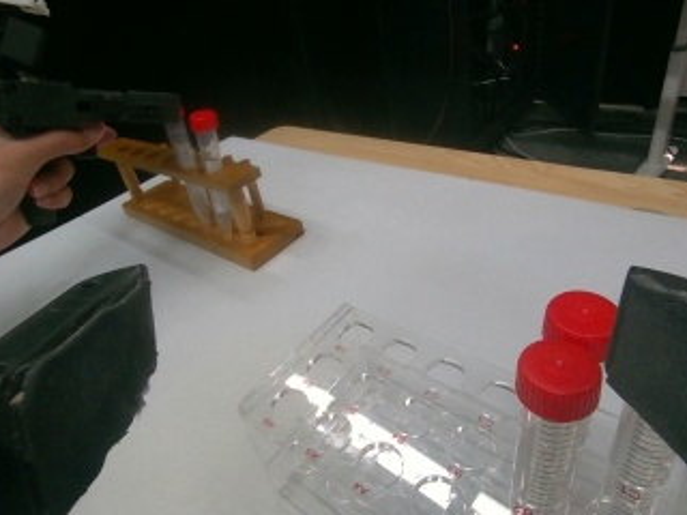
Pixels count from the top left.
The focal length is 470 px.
Estimate the camera's range to the surface at (385, 378).
=> 8.0 in
In this image, which is closer: the surface at (492, 162) or the surface at (582, 395)?
=> the surface at (582, 395)
What's the depth to the surface at (157, 237)?
=> 19.4 in
I need the depth offset of the surface at (666, 26) relative to the surface at (129, 217), please.
=> 47.6 in
The surface at (385, 378) to the surface at (157, 237), how far?
=> 14.5 in
For this image, determine the depth of the surface at (310, 172).
=> 21.9 in
